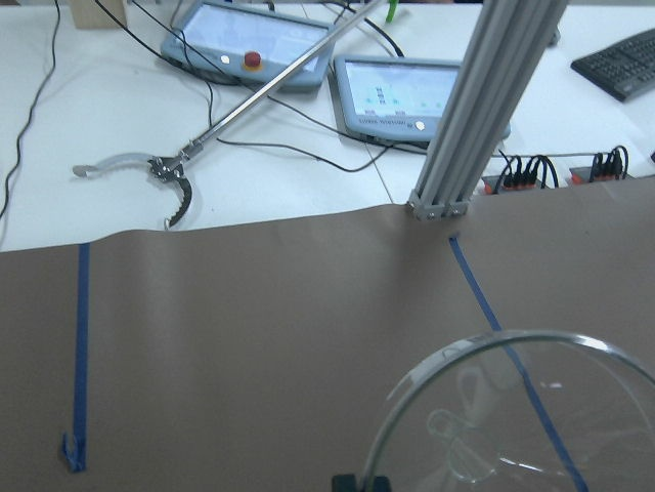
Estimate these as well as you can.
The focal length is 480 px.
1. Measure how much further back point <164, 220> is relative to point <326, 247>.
120 mm
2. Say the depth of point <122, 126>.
747 mm
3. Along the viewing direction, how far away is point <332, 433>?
400 mm
